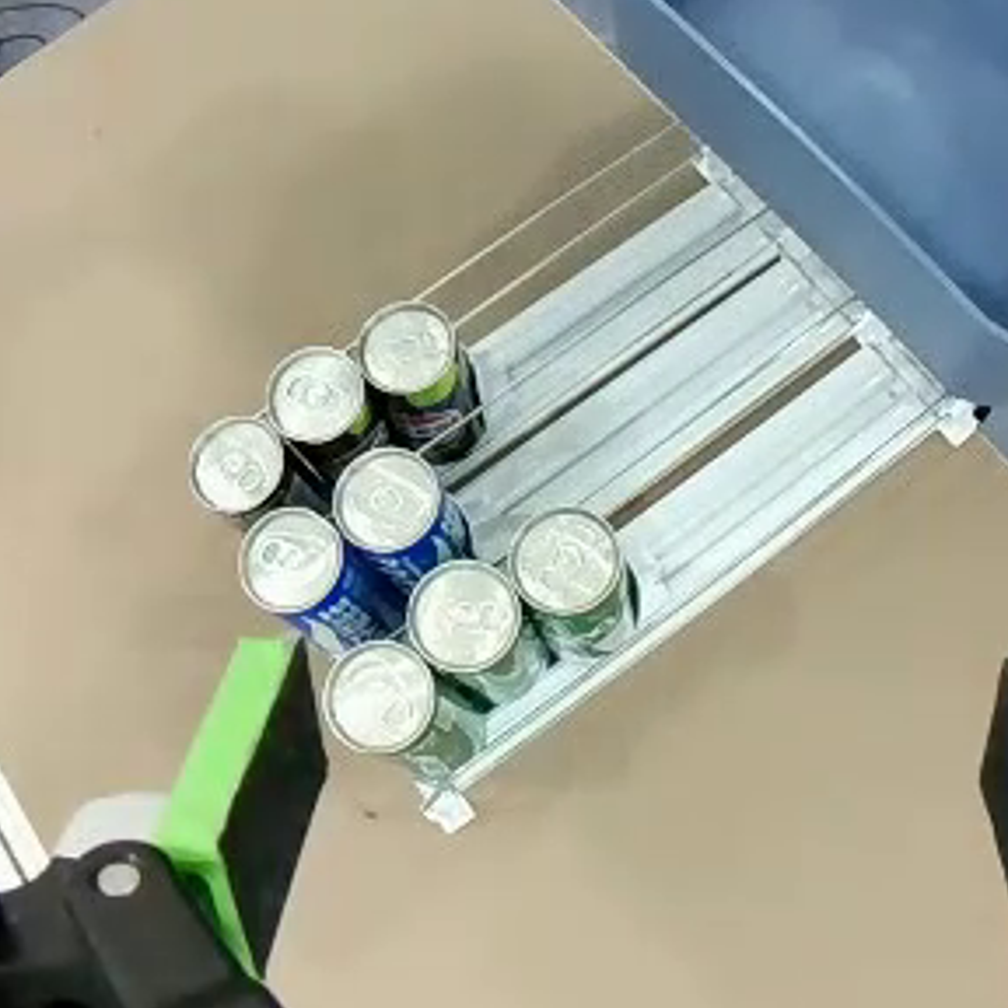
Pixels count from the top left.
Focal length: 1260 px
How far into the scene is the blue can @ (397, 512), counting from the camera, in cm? 57.9 centimeters.
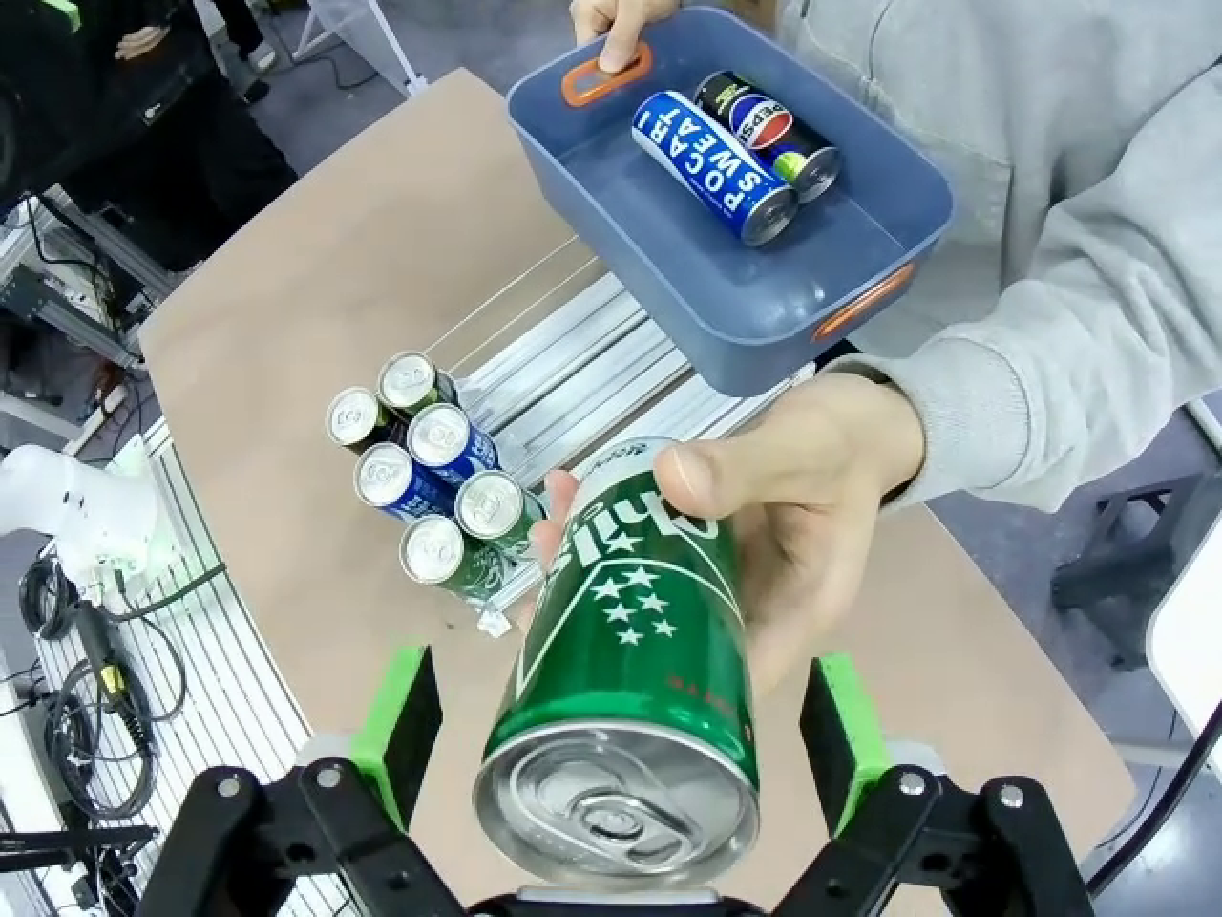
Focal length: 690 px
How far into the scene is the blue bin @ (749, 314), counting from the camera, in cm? 44.8 centimeters.
